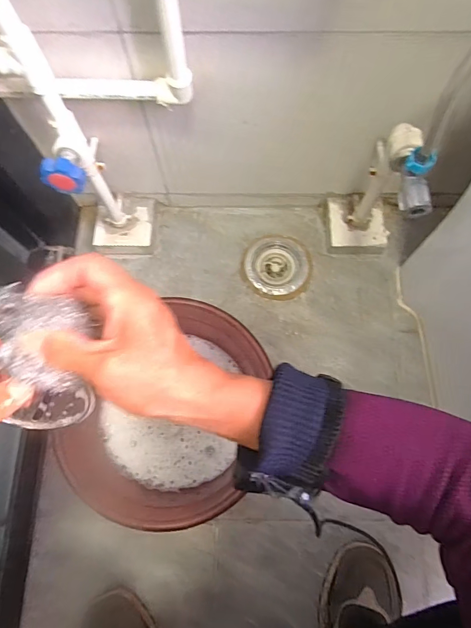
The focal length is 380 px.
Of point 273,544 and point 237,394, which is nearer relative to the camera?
point 237,394

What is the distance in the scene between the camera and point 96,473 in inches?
21.39

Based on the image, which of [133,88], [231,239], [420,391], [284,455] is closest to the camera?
[284,455]

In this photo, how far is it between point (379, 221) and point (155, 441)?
0.560 metres

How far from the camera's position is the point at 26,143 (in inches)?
22.44

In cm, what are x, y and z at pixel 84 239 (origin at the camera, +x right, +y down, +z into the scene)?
(-28.9, -14.2, 73.8)

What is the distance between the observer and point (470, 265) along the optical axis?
1.618 feet

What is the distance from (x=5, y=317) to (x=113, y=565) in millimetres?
513

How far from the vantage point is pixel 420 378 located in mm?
673

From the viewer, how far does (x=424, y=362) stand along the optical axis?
2.223ft

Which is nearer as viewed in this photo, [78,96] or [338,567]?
[78,96]

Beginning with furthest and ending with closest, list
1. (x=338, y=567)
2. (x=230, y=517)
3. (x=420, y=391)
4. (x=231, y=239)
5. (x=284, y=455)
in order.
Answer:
1. (x=231, y=239)
2. (x=420, y=391)
3. (x=230, y=517)
4. (x=338, y=567)
5. (x=284, y=455)

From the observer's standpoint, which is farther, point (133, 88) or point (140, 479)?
point (140, 479)

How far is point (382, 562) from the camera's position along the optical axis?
0.560 m

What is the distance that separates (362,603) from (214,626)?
0.731 feet

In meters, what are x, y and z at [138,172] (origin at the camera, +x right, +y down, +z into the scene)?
(-0.166, -0.244, 0.662)

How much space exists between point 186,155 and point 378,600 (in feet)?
2.386

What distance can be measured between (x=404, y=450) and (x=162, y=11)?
1.478ft

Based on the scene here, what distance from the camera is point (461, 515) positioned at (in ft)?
0.782

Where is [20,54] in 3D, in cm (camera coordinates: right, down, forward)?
(-22.3, -27.0, 40.1)

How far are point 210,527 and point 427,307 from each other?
1.593ft

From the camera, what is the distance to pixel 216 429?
260 millimetres

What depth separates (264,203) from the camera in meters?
0.762
